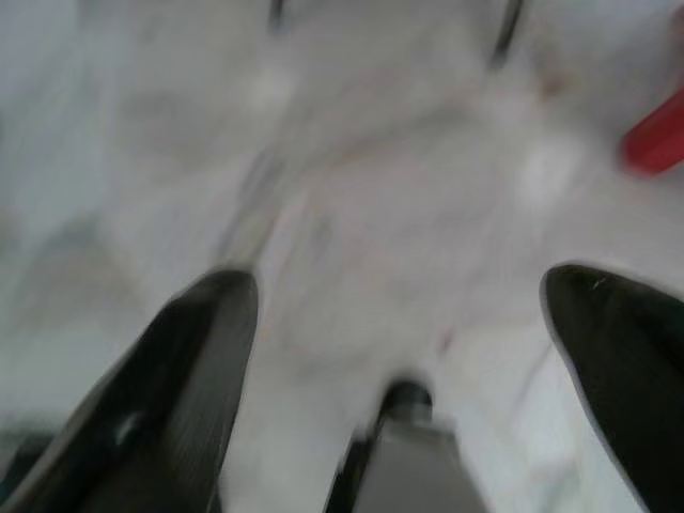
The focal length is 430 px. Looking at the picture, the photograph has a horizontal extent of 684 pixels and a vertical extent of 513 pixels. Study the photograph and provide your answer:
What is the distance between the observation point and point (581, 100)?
2.700 feet

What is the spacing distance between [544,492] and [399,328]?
278 millimetres

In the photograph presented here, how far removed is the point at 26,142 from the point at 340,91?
24.80 inches

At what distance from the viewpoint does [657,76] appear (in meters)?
0.836

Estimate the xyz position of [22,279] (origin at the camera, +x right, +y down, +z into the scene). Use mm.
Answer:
(-598, 62, 817)

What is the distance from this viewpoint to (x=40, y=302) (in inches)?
31.52

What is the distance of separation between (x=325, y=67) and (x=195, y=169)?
0.316 metres

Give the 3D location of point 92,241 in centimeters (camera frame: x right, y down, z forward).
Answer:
(-46.1, -1.1, 80.5)

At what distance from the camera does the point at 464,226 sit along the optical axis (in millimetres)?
683

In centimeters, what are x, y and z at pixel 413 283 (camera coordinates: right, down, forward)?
(10.7, 5.4, 64.1)

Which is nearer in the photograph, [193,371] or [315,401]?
[193,371]

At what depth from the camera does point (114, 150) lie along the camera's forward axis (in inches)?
32.63

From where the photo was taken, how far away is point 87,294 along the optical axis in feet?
2.578

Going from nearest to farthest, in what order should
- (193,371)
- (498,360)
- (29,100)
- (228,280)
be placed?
(193,371) < (228,280) < (498,360) < (29,100)

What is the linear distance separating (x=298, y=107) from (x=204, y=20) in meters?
0.278

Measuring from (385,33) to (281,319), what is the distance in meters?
0.591

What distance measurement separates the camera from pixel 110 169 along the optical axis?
32.43 inches

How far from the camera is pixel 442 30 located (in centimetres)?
84.7

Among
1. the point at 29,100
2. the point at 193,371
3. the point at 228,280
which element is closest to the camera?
the point at 193,371

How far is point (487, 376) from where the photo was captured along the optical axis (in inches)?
23.37

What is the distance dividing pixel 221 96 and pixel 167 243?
29.8 centimetres

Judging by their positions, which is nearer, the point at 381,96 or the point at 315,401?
the point at 315,401

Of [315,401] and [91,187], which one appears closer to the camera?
[315,401]
